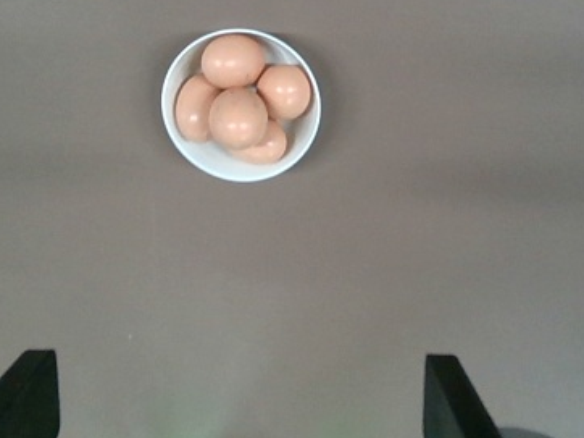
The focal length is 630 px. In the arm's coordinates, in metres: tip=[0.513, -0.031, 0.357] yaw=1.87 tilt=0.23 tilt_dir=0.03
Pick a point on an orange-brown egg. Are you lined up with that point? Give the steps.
Orange-brown egg: pixel (286, 89)
Spot straight below the gripper: (295, 76)
Error right in the image ≈ -0.007 m
Error up in the image ≈ -0.008 m
Image right, in the arm's axes = (cos(yaw), sin(yaw)) = (cos(1.87), sin(1.87)) = (-0.295, 0.956)
Image up, in the arm's axes = (-sin(yaw), cos(yaw)) = (-0.956, -0.295)
Move = error right × image right + error up × image up = -0.007 × (-0.295, 0.956) + (-0.008) × (-0.956, -0.295) = (0.010, -0.004) m
Target = tip + move = (0.513, -0.031) + (0.010, -0.004) = (0.523, -0.035) m
Distance to move = √(0.010² + (-0.004)²) = 0.011 m
Lined up (within 0.02 m)? 0.011 < 0.02, so yes
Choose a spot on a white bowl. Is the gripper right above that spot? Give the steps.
White bowl: pixel (207, 157)
Spot straight below the gripper: (295, 76)
Error right in the image ≈ -0.071 m
Error up in the image ≈ -0.067 m
Image right, in the arm's axes = (cos(yaw), sin(yaw)) = (cos(1.87), sin(1.87)) = (-0.295, 0.956)
Image up, in the arm's axes = (-sin(yaw), cos(yaw)) = (-0.956, -0.295)
Move = error right × image right + error up × image up = -0.071 × (-0.295, 0.956) + (-0.067) × (-0.956, -0.295) = (0.085, -0.048) m
Target = tip + move = (0.513, -0.031) + (0.085, -0.048) = (0.598, -0.079) m
Distance to move = √(0.085² + (-0.048)²) = 0.098 m
Lined up (within 0.02 m)? 0.098 ≥ 0.02, so no
